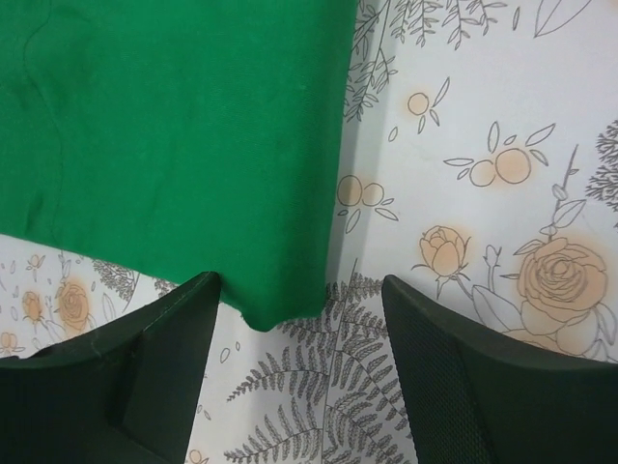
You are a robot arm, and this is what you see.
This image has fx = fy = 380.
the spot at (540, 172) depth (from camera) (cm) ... 13.1
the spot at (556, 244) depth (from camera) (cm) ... 13.0
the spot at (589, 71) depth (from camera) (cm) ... 12.5
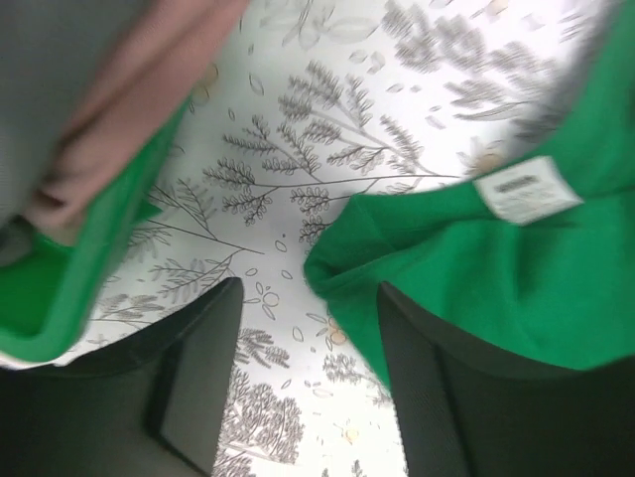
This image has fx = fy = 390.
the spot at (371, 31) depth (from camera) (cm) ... 16.8
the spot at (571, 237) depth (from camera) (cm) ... 17.2
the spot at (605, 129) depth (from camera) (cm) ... 16.6
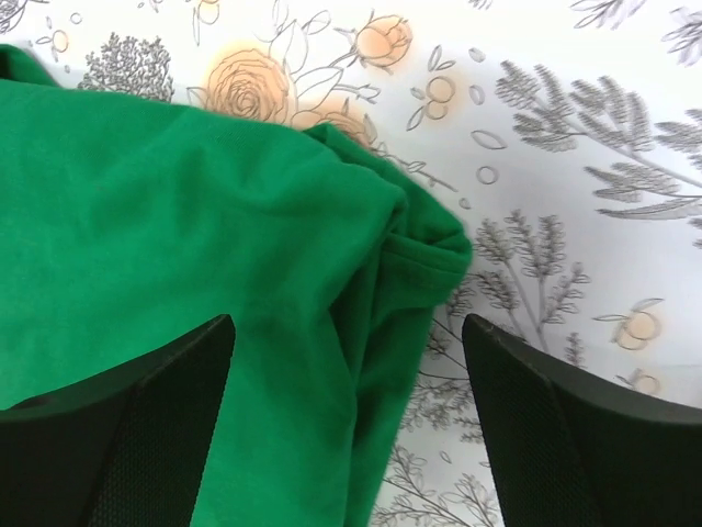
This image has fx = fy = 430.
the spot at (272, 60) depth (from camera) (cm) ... 16.0
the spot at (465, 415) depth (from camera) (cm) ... 16.3
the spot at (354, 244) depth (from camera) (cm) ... 13.3
